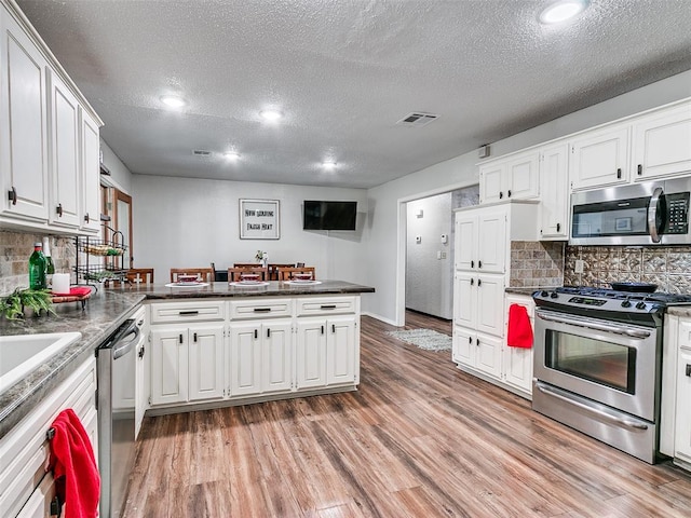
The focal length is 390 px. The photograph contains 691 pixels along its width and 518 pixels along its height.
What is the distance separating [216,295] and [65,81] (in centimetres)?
156

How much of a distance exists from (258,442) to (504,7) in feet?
9.27

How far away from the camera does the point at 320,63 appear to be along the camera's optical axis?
98.3 inches

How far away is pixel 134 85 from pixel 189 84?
1.34 ft

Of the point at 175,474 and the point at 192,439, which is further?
the point at 192,439

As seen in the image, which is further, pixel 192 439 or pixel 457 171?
pixel 457 171

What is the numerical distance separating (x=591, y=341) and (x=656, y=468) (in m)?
0.77

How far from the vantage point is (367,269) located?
7.53 metres

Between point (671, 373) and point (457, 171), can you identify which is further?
point (457, 171)

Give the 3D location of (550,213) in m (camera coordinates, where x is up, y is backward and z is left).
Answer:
(0.39, -3.31, -1.75)

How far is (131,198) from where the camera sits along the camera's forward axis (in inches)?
236

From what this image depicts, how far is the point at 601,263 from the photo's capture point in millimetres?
3217

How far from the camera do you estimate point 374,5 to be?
74.9 inches

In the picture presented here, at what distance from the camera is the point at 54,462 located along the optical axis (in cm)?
101

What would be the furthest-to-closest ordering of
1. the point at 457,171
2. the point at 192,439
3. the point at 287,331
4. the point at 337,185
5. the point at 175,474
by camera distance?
the point at 337,185 > the point at 457,171 > the point at 287,331 > the point at 192,439 > the point at 175,474

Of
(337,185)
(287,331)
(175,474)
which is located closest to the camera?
(175,474)

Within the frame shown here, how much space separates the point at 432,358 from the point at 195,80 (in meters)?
3.59

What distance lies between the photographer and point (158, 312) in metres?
2.79

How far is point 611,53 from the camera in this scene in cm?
236

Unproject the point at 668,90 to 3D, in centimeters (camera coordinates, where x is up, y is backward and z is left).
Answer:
(117, -268, -224)

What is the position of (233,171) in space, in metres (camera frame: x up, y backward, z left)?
(1.34, -5.90, 1.70)

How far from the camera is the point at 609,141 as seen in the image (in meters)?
2.80

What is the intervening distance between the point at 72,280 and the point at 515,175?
3.94 metres
